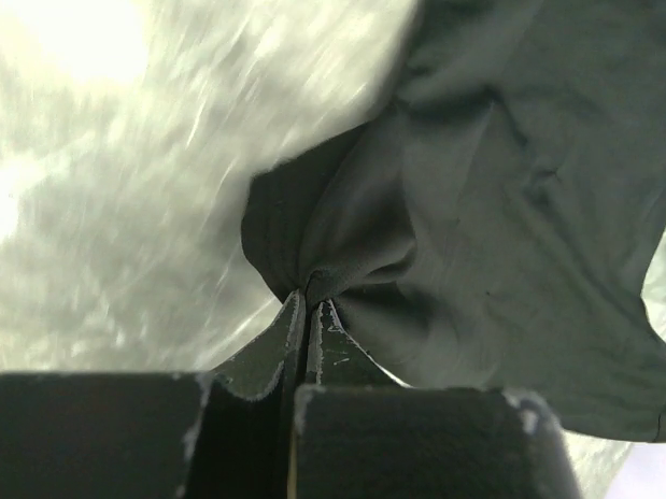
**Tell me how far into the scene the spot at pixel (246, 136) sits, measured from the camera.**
22.6 cm

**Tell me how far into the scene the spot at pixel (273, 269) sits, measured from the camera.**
23.6 cm

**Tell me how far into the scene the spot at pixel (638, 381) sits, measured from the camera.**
43.7 cm

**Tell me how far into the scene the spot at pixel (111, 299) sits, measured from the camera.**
21.3 cm

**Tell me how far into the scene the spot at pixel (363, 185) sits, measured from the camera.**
25.4 cm

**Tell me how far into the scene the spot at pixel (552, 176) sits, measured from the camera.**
34.2 cm

